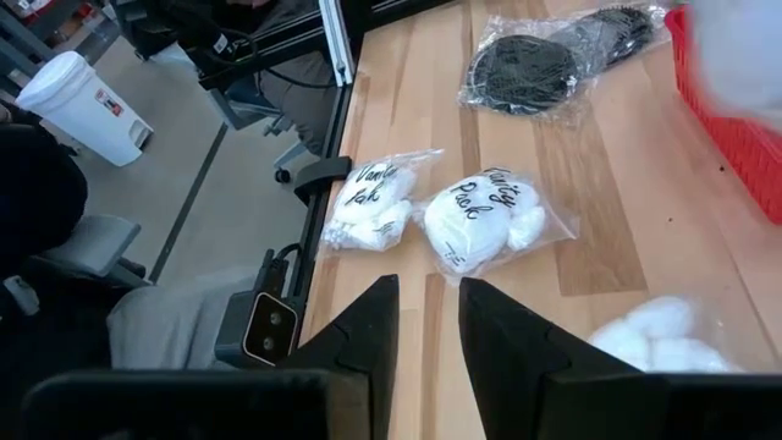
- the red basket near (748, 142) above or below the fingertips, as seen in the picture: Above.
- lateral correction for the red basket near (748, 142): Right: 17.9 cm.
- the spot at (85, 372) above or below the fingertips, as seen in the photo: Below.
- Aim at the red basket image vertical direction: Up.
